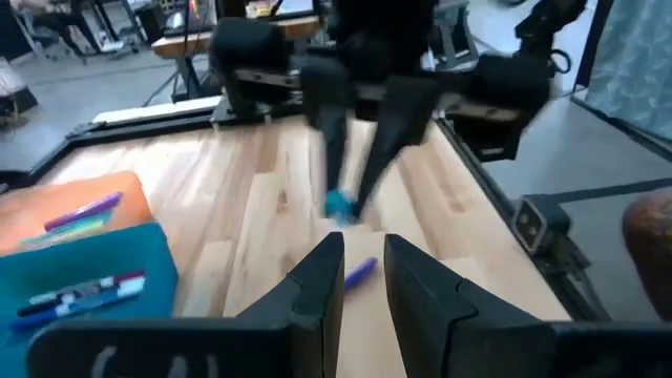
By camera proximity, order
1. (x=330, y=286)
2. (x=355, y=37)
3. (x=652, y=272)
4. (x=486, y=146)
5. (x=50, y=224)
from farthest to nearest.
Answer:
(x=652, y=272)
(x=50, y=224)
(x=486, y=146)
(x=355, y=37)
(x=330, y=286)

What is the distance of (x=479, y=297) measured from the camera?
6.6 cm

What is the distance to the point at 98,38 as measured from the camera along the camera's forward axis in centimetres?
527.2

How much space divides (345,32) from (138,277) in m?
0.35

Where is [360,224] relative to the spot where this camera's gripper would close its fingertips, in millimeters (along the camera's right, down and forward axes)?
(18, 21, 313)

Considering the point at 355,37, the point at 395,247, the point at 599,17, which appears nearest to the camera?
the point at 395,247

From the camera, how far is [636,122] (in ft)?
7.27

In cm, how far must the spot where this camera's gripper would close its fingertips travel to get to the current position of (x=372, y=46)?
12.7

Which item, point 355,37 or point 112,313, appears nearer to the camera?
point 355,37

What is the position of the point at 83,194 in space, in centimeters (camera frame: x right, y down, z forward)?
(-35.6, 0.4, 47.1)

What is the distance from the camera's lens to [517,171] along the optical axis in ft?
6.48

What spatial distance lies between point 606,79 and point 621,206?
123.8 cm

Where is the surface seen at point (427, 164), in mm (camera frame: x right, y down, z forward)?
(135, -41, 512)

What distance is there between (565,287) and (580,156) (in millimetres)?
2124

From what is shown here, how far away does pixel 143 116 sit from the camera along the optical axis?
2.572ft

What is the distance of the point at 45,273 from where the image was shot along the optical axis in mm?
370

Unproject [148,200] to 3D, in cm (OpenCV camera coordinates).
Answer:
(-29.6, 1.3, 52.7)

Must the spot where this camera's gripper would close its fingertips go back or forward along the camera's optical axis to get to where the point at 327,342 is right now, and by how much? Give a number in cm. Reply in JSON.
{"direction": "back", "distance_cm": 5.1}

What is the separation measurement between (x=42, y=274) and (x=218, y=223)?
0.19 meters

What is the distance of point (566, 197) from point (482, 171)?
1582 millimetres

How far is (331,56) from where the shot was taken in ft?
0.64

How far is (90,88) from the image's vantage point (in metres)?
4.21

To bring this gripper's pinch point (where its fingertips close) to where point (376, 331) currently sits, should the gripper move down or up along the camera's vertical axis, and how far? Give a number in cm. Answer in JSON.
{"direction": "down", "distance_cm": 10.7}

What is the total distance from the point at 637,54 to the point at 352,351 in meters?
2.80

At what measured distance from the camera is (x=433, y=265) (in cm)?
8.2

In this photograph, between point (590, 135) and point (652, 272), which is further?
point (590, 135)
